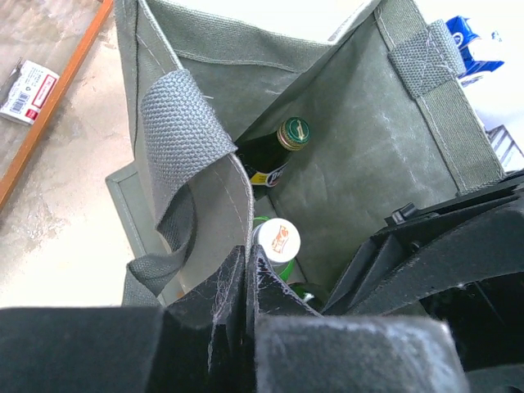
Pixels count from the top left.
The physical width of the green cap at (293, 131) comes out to 27 mm.
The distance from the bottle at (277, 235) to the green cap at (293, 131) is 108 mm.
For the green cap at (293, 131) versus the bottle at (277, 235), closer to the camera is the bottle.
